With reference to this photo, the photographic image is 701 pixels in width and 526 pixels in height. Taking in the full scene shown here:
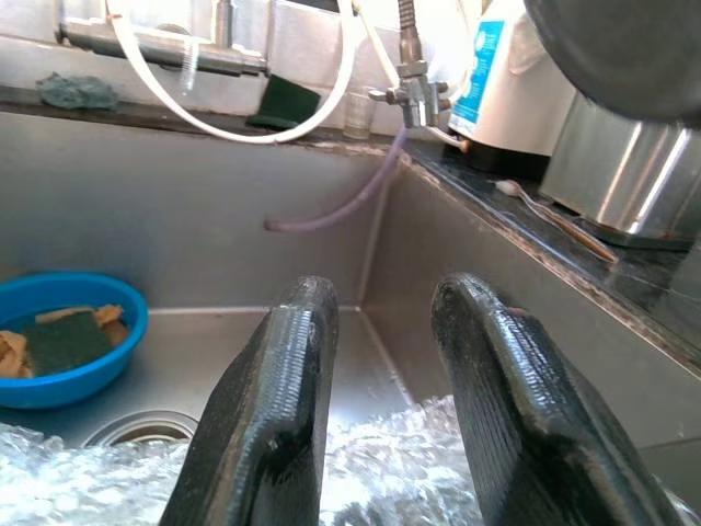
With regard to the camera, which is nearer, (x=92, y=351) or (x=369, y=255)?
(x=92, y=351)

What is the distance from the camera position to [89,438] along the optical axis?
38.5cm

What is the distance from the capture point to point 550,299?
302 millimetres

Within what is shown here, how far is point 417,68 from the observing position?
360 mm

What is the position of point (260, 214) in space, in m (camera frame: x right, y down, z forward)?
(-0.110, -0.054, 0.512)

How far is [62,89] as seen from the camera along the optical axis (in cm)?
40.6

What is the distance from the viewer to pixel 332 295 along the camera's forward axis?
0.094 m

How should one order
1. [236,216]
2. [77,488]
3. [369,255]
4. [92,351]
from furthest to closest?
[369,255] > [236,216] > [92,351] > [77,488]

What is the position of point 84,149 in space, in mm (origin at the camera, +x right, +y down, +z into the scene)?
(-262, -107, 423)

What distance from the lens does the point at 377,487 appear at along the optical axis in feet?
0.363

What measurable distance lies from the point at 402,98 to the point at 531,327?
0.336 meters

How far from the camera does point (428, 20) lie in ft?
1.731

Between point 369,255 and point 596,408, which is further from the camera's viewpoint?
point 369,255

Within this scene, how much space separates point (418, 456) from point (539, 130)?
433mm

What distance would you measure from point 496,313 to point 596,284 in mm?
239

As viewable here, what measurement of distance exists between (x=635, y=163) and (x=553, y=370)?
340 mm

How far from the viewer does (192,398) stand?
1.479 feet

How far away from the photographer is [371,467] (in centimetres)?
11.7

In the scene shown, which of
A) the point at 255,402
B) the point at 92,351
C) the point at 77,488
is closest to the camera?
the point at 255,402

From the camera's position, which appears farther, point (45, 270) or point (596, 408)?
point (45, 270)

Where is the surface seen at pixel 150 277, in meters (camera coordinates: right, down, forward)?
(-0.239, 0.020, 0.512)

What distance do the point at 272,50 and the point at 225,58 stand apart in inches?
2.37

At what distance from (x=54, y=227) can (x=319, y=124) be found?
1.015ft
